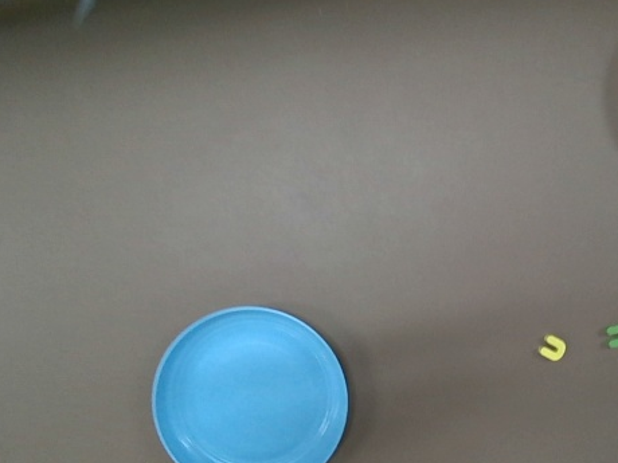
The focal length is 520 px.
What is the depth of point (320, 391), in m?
0.546
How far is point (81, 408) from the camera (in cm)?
54.6
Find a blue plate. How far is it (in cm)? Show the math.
Position in the image: (249, 391)
Opposite edges: (153, 401), (347, 401)
Span in the image = 347 − 153 = 194 px
Actual span ≈ 19.7 cm
Depth = focal length × actual span ÷ span in the image = 520 × 19.7 ÷ 194 = 52.8 cm
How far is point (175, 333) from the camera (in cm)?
54.5
